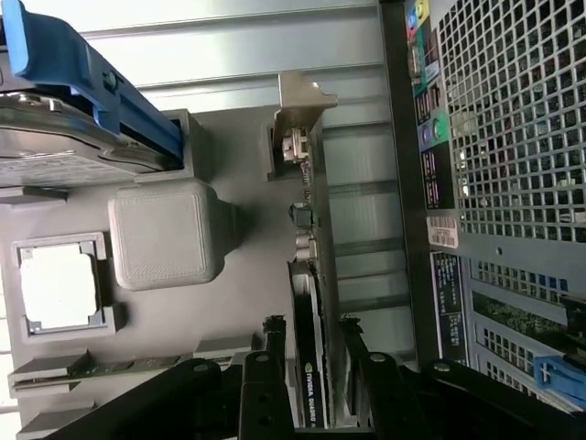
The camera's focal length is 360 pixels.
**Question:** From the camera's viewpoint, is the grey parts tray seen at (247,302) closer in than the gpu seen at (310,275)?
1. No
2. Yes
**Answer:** 1

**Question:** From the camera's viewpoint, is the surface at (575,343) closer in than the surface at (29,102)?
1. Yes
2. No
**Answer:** 2

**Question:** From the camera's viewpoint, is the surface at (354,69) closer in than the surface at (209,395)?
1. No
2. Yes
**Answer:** 1

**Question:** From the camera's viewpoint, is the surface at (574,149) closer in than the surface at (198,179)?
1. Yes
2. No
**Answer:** 1

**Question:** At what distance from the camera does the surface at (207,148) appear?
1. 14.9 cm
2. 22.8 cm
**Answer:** 2

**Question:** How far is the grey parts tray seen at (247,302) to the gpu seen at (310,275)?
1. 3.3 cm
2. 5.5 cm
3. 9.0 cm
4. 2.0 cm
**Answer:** 3

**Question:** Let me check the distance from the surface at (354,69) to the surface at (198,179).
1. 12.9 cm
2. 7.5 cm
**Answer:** 1

